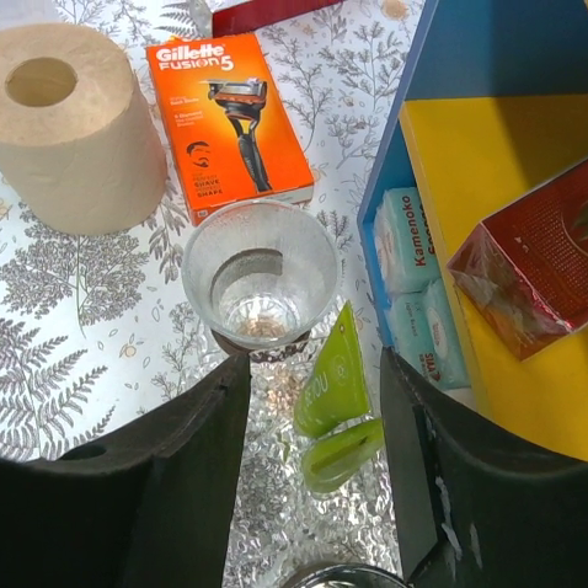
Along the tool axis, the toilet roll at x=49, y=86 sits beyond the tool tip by 0.225 m.
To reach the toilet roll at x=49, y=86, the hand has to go left.
